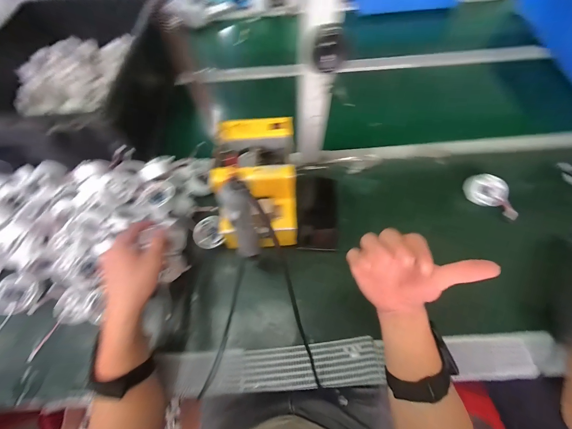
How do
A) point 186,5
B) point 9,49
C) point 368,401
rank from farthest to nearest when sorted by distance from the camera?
1. point 186,5
2. point 9,49
3. point 368,401

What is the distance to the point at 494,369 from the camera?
0.388 m

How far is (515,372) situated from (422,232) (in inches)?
9.94

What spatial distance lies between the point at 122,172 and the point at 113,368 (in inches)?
12.81

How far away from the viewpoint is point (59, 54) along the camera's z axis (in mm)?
683

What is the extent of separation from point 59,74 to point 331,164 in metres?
0.728

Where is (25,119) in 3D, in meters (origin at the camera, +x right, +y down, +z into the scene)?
(-0.576, -0.211, 0.559)

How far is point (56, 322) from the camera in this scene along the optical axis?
417 millimetres

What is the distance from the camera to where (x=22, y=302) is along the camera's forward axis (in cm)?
43.2

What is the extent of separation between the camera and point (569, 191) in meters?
0.506

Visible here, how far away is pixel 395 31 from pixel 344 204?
810 millimetres

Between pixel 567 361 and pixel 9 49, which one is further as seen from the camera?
pixel 9 49

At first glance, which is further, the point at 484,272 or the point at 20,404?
the point at 20,404

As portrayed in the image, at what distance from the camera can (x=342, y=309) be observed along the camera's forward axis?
0.445m

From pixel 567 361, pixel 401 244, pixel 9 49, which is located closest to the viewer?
pixel 401 244

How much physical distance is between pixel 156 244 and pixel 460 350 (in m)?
0.511

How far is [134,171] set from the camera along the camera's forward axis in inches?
19.28

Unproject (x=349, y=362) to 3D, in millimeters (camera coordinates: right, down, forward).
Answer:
(97, 223, 381)

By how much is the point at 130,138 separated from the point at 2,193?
27.4 cm

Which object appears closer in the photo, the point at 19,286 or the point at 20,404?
the point at 20,404

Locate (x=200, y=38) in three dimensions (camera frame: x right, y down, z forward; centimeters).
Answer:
(-28.5, -58.8, 84.4)

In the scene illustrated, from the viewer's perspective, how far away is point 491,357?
0.395 meters

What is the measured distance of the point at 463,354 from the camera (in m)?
0.417
